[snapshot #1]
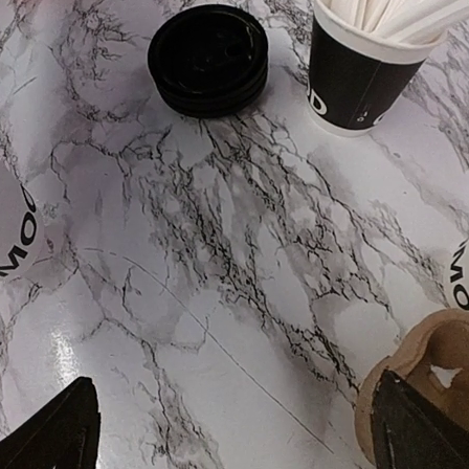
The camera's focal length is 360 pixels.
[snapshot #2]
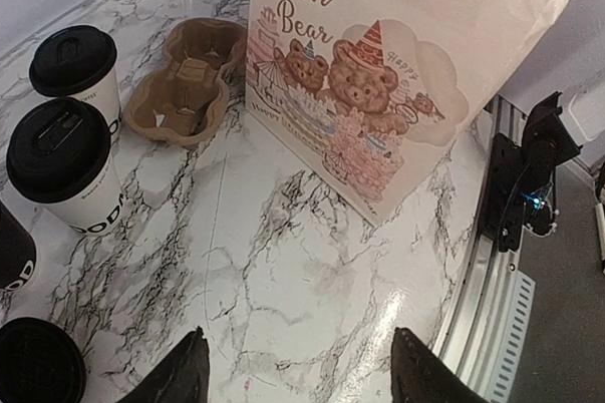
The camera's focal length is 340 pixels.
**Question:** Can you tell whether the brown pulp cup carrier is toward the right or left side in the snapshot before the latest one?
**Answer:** right

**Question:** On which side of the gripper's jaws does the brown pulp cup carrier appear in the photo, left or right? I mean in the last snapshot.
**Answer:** left

